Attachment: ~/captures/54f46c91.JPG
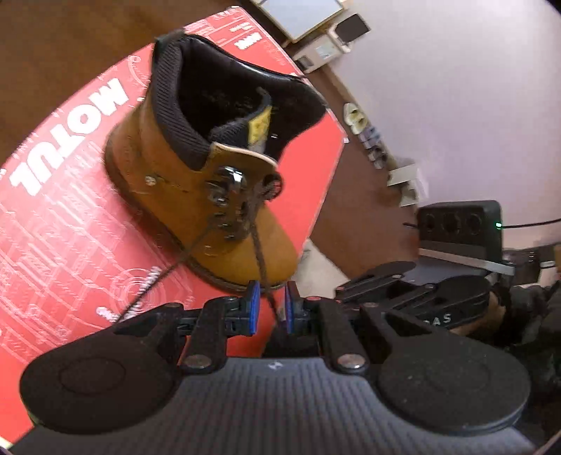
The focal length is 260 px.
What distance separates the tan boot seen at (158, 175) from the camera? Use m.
It's about 0.178 metres away.

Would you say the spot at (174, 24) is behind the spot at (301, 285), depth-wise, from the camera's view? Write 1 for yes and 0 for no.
1

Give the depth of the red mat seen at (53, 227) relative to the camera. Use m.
Approximately 0.188 metres.

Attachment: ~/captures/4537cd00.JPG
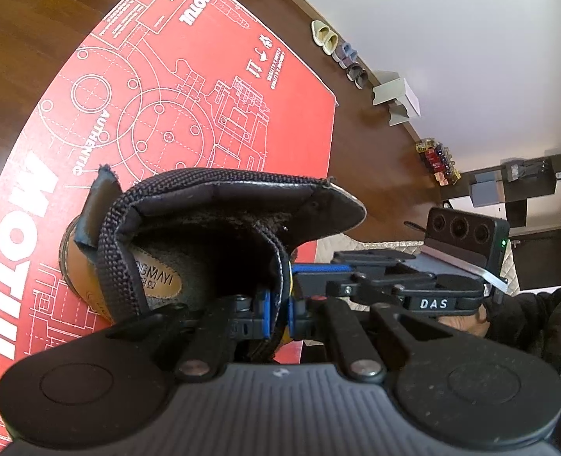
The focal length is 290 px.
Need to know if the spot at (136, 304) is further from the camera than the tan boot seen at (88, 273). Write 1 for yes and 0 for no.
0

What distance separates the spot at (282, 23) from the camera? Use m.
Its depth is about 1.497 metres.

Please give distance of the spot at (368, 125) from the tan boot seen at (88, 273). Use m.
Roughly 2.250 metres in a straight line.

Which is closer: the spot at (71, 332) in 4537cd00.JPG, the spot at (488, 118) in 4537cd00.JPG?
The spot at (71, 332) in 4537cd00.JPG is nearer.

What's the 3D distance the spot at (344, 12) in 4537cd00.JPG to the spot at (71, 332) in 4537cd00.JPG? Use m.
About 2.293 metres apart.

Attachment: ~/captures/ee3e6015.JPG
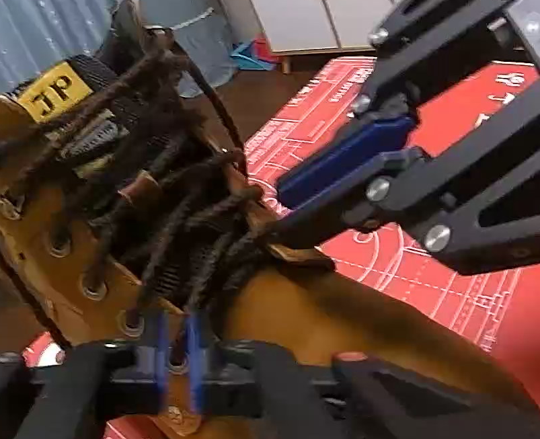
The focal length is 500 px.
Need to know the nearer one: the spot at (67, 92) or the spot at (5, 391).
That would be the spot at (5, 391).

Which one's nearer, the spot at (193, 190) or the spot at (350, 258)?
Going with the spot at (193, 190).

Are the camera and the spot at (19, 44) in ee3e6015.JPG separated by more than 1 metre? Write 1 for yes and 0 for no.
1

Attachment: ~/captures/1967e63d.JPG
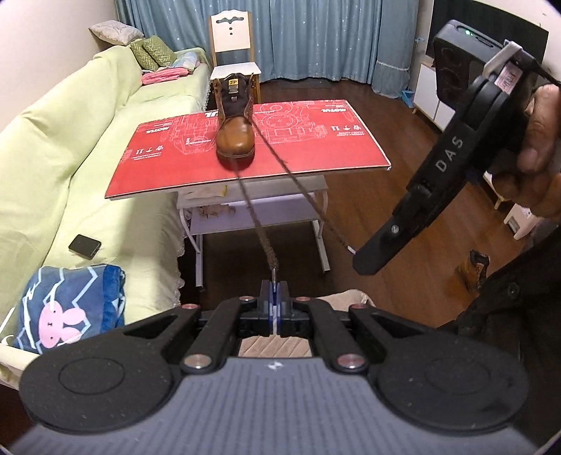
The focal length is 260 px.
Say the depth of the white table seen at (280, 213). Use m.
1.159 metres from the camera.

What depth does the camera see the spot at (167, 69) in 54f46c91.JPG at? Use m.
Roughly 0.132 metres.

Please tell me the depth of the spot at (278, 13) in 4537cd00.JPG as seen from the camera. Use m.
The camera is 1.488 metres from the spot at (278, 13) in 4537cd00.JPG.

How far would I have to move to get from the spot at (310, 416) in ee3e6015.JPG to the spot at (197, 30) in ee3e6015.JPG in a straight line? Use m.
Roughly 2.592 metres.

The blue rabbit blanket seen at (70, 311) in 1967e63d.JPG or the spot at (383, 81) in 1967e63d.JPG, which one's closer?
The blue rabbit blanket seen at (70, 311) in 1967e63d.JPG, it seems.

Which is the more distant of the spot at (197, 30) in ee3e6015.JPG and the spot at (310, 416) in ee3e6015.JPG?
Farther: the spot at (197, 30) in ee3e6015.JPG

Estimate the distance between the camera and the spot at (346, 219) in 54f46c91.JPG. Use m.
The spot at (346, 219) in 54f46c91.JPG sits about 1.733 metres away.

